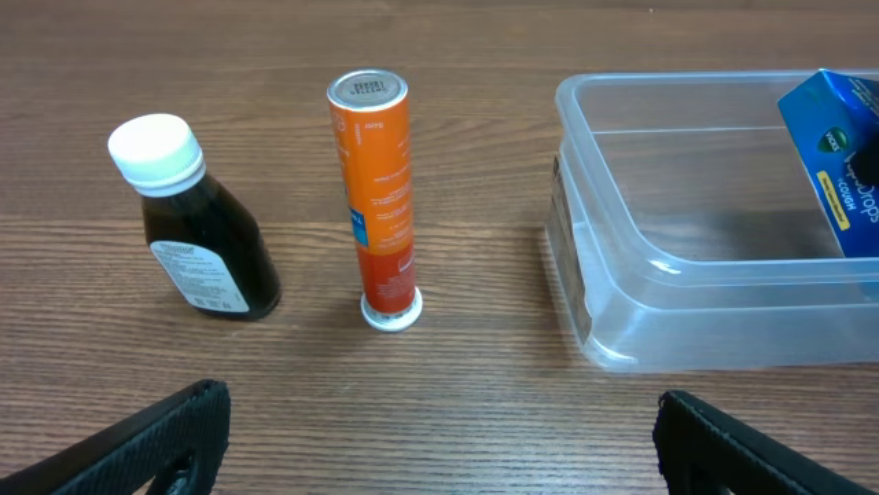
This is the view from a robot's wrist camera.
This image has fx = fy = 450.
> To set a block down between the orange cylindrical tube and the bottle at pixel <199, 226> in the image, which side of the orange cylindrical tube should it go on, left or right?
left
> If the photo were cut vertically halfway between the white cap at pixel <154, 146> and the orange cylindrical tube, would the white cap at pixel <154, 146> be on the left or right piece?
left
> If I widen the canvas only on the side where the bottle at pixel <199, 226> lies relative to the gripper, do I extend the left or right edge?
left
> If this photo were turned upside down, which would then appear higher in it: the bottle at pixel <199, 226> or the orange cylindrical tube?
the bottle
